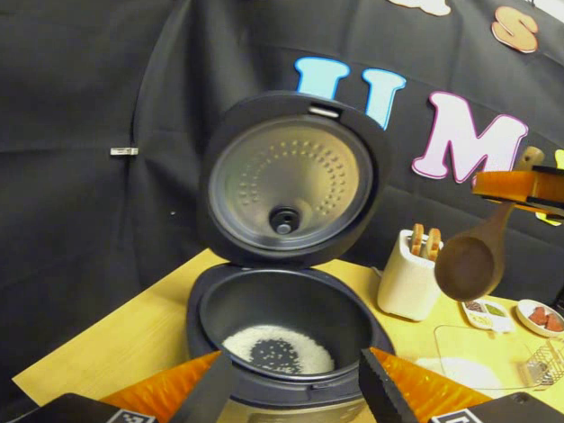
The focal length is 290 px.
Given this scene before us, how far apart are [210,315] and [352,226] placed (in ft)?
0.753

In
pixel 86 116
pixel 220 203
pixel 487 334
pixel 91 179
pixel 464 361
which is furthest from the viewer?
pixel 91 179

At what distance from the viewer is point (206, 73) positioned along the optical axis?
798mm

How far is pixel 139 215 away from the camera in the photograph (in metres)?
0.881

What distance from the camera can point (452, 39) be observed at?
0.626 m

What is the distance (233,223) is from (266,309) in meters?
0.151

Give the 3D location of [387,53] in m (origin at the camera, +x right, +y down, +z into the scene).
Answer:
(0.304, -0.540, 0.696)

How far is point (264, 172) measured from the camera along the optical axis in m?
0.341

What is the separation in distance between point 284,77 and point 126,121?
20.29 inches

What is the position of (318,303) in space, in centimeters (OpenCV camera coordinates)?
(5.2, 15.0, 39.0)

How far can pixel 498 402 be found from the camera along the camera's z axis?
0.055m

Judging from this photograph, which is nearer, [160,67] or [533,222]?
[533,222]

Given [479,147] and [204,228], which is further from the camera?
[479,147]

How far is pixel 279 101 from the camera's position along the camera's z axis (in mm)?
272

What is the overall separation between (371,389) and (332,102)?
28.4 centimetres

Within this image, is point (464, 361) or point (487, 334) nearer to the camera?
point (464, 361)

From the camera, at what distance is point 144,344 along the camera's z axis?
14.44 inches

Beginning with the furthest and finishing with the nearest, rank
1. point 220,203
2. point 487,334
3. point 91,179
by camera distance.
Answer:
point 91,179 → point 487,334 → point 220,203

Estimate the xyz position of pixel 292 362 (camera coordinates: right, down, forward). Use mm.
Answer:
(12, 232, 342)

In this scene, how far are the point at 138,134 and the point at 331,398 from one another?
93.6 centimetres

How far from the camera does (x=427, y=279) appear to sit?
0.518m

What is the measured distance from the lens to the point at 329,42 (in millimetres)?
727

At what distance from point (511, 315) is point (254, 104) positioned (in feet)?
2.907
